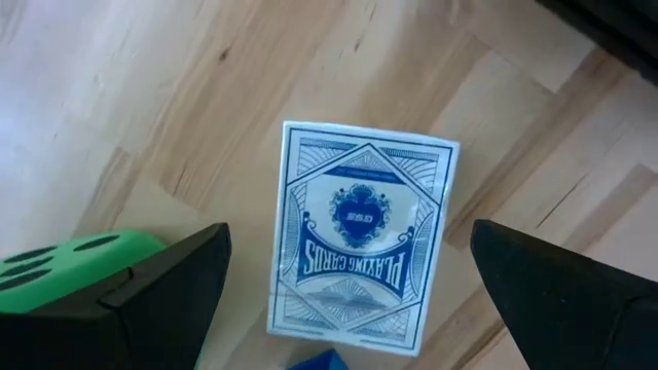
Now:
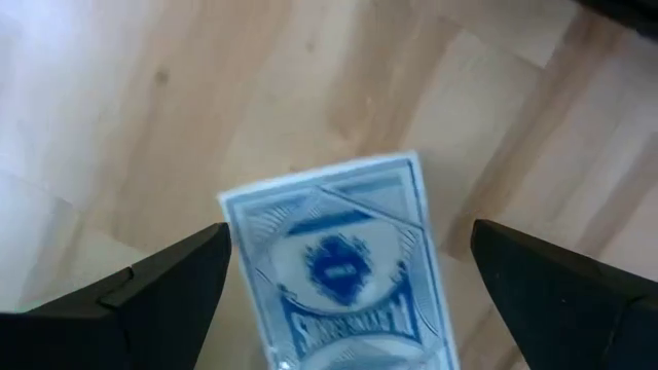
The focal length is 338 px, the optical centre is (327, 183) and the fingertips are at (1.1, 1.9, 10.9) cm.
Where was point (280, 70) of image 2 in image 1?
[327, 63]
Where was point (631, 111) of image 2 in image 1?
[624, 142]
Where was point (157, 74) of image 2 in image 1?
[219, 52]
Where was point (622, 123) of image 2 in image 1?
[614, 151]
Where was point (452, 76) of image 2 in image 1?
[478, 86]
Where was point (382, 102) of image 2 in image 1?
[413, 104]
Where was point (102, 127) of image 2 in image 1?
[165, 91]
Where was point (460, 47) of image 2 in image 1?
[486, 64]
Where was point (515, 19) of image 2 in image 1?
[537, 47]
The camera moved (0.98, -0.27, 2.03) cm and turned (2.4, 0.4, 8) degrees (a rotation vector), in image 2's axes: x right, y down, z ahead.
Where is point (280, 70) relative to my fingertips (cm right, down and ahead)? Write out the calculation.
Match in image 1: (327, 63)
Lens distortion: small
Without the rotation = (327, 63) rotated by (-2.4, -0.4, -8) degrees = (309, 80)
Disparity in x = 309 - 280 = 29 px
Pixels from centre = 309 - 327 = -18 px
Depth = (focal length * move right - pixels from centre * move ahead) / disparity = (338 * 0.98 - (-18) * 2.03) / 29 = (331.24 - (-36.54)) / 29 = 367.78 / 29 = 12.7 cm
Right of the camera = (x - centre x) * depth / focal length = (280 - 327) * 12.7 / 338 = -1.8 cm
Down from the camera = (y - centre y) * depth / focal length = (70 - 183) * 12.7 / 338 = -4.2 cm
From the fingertips = (right, down, depth) - fingertips = (-1.8, -4.2, 12.7) - (1.1, 1.9, 10.9) = (-2.9, -6.1, 1.8) cm
Would closing now pinch that exact spot? no
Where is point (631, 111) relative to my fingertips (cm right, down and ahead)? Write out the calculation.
Match in image 1: (624, 142)
Lens distortion: small
Without the rotation = (624, 142) rotated by (-2.4, -0.4, -8) degrees = (610, 116)
Disparity in x = 610 - 631 = -21 px
Pixels from centre = 610 - 327 = 283 px
Depth = (focal length * move right - pixels from centre * move ahead) / disparity = (338 * 0.98 - 283 * 2.03) / (-21) = (331.24 - 574.49) / (-21) = -243.25 / (-21) = 11.6 cm
Right of the camera ≈ 10.6 cm
Down from the camera ≈ -2.5 cm
From the fingertips = (right, down, depth) - fingertips = (10.6, -2.5, 11.6) - (1.1, 1.9, 10.9) = (9.5, -4.4, 0.7) cm
Would closing now pinch that exact spot? no
